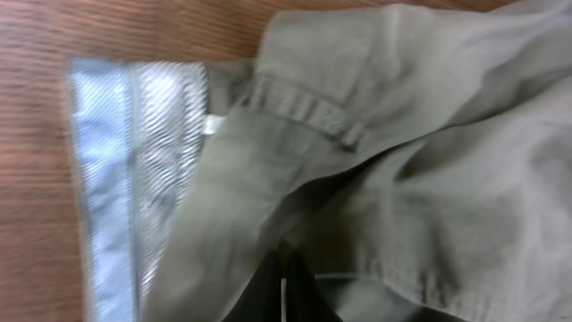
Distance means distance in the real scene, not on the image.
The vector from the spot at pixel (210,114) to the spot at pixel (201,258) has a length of 6.3cm.
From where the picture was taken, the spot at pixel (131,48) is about 10.8cm away.
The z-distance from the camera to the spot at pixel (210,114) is 12.1cm.
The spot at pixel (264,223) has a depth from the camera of 13.3cm.
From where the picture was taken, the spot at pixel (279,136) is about 13.3cm away.
